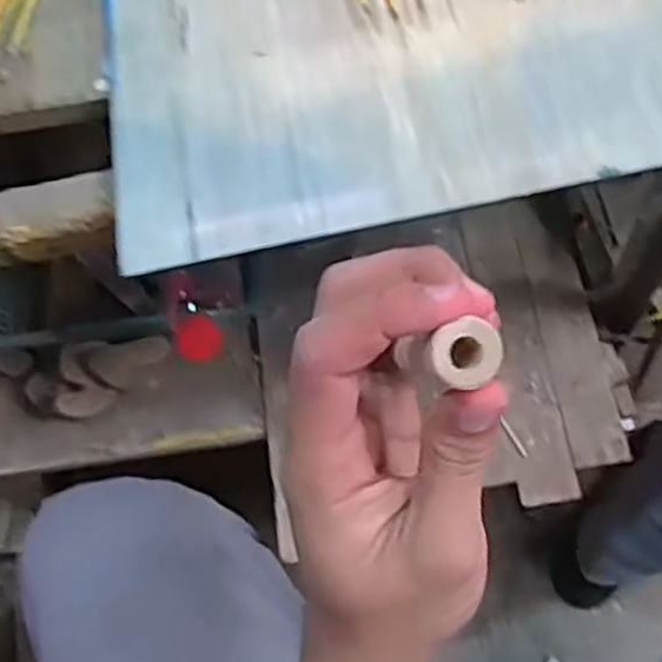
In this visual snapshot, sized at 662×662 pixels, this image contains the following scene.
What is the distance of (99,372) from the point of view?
0.690 metres

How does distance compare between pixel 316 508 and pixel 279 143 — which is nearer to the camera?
pixel 316 508

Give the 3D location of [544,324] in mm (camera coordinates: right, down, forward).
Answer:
(199, -6, 710)

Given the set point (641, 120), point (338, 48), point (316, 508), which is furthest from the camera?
point (338, 48)

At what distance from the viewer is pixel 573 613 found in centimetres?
89.1

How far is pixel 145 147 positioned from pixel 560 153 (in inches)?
8.50

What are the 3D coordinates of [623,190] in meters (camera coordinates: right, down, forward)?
(0.270, -0.130, 0.689)

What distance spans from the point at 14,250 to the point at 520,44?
0.988 ft

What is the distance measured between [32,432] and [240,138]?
399 millimetres

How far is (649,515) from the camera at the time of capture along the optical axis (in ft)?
2.299

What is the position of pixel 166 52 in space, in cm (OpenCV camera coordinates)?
(-9.1, -15.7, 44.4)

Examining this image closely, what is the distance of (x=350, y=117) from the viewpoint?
40.9 centimetres

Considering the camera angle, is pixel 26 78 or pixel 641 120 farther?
pixel 26 78

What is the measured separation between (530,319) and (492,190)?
13.93 inches

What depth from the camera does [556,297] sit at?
0.718m

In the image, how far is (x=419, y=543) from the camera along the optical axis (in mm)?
223

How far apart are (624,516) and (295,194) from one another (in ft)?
1.679

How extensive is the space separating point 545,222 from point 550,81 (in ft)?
1.162

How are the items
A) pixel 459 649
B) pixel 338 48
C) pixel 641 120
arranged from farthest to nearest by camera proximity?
pixel 459 649
pixel 338 48
pixel 641 120

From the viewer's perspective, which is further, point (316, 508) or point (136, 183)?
point (136, 183)

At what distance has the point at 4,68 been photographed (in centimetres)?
46.3

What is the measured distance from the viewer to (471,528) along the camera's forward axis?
0.223 m

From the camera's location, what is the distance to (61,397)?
69.6 centimetres
